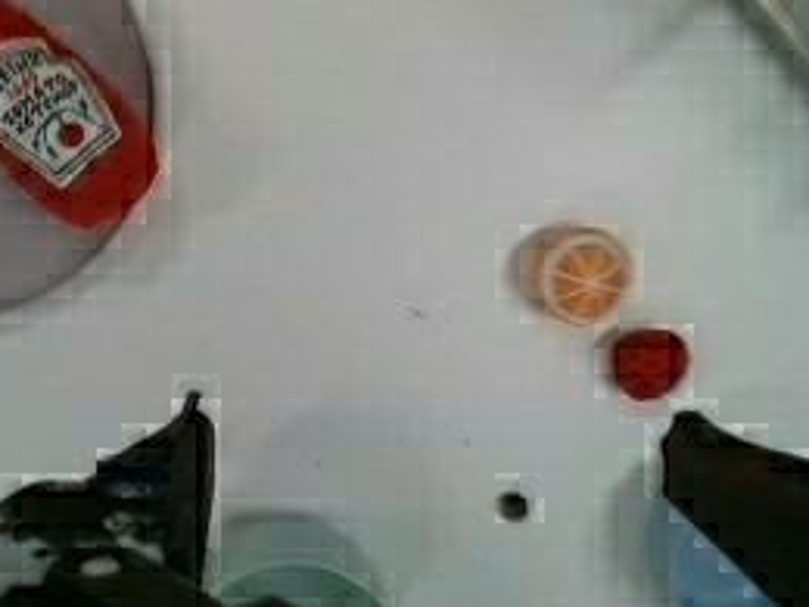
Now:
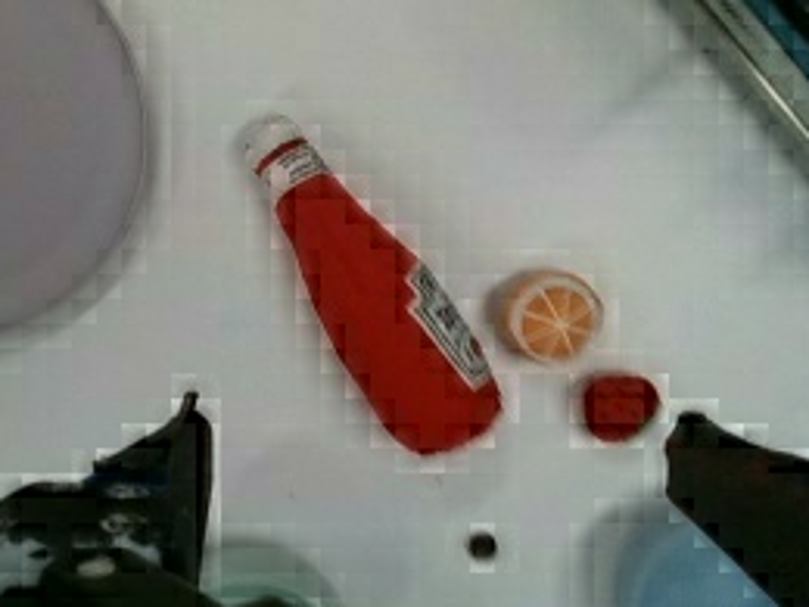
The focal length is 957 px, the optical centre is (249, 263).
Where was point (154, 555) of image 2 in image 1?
on the gripper
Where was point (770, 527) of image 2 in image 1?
on the gripper
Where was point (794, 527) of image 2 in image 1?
on the gripper
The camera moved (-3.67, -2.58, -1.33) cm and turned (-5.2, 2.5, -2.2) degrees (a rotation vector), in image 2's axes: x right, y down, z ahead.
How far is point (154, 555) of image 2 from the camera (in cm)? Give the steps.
Match in image 1: it moves with the camera, so can't triangulate
Depth by eye ≈ 10.6 cm
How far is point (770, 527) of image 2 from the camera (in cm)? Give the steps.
Match in image 1: it moves with the camera, so can't triangulate
Depth by eye ≈ 14.6 cm
